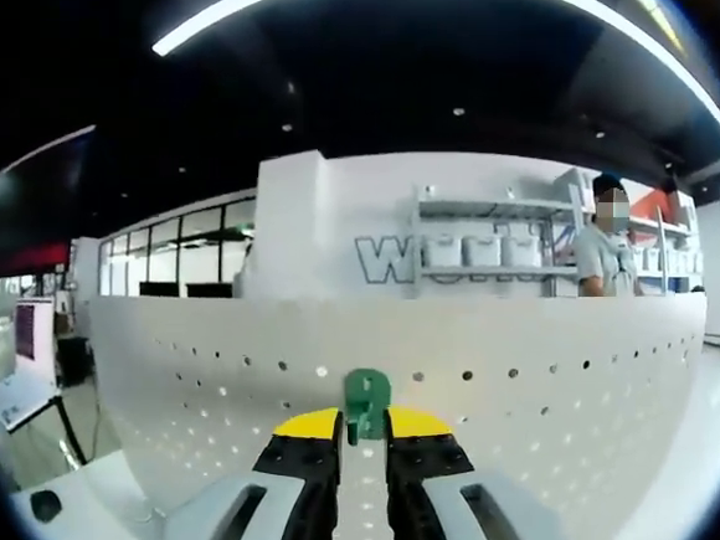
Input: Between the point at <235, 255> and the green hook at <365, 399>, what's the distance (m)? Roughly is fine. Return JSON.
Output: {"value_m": 3.8}
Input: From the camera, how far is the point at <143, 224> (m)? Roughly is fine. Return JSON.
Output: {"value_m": 4.0}
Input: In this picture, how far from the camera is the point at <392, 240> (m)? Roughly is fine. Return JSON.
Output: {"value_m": 2.6}
